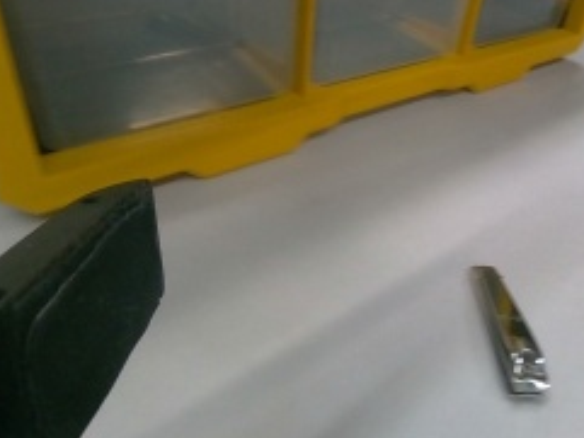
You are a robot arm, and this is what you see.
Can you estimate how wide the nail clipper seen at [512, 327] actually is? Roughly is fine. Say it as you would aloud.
Thirteen millimetres
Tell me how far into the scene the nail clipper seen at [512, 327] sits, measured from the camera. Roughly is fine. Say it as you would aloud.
One hundred seventy-nine millimetres
